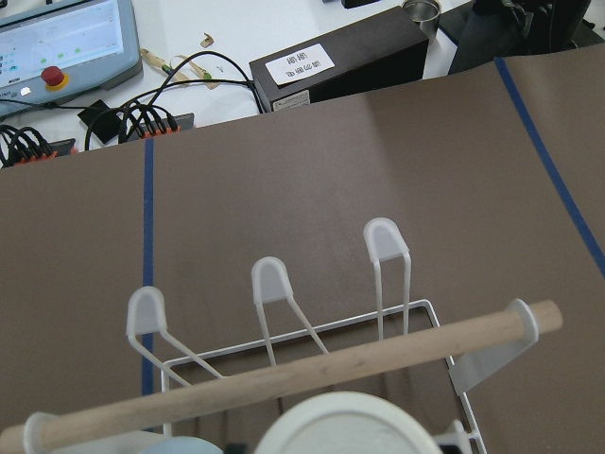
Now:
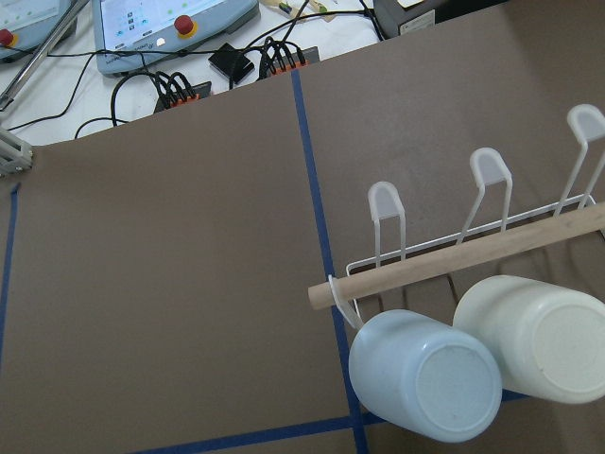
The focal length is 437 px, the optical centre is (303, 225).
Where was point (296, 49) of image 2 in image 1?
[166, 115]
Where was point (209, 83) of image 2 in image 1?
[72, 141]
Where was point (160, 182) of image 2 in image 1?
out of view
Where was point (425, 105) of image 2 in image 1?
[279, 189]
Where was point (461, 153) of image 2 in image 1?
[307, 245]
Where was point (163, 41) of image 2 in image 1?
[28, 90]
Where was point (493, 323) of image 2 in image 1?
out of view
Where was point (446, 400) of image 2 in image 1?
out of view
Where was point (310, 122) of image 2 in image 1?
[156, 197]
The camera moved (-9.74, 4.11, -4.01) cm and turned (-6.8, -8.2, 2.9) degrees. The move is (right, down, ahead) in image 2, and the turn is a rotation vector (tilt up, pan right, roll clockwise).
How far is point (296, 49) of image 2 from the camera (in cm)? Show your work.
Match in image 1: (166, 115)
Lens distortion: small
Corrected for the turn = (166, 115) rotated by (6.8, 8.2, -2.9) degrees = (222, 68)
Parallax in x = 222 − 296 = -74 px
Pixels from centre = 222 − 303 = -81 px
Depth = (focal length × move right − pixels from centre × move ahead) / parallax = (437 × (-9.74) − (-81) × (-4.01)) / (-74) = (-4256.38 − 324.81) / (-74) = -4581.19 / (-74) = 61.9 cm
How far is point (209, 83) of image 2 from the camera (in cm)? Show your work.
Match in image 1: (72, 141)
Lens distortion: small
Corrected for the turn = (72, 141) rotated by (6.8, 8.2, -2.9) degrees = (137, 103)
Parallax in x = 137 − 209 = -72 px
Pixels from centre = 137 − 303 = -166 px
Depth = (focal length × move right − pixels from centre × move ahead) / parallax = (437 × (-9.74) − (-166) × (-4.01)) / (-72) = (-4256.38 − 665.66) / (-72) = -4922.04 / (-72) = 68.4 cm
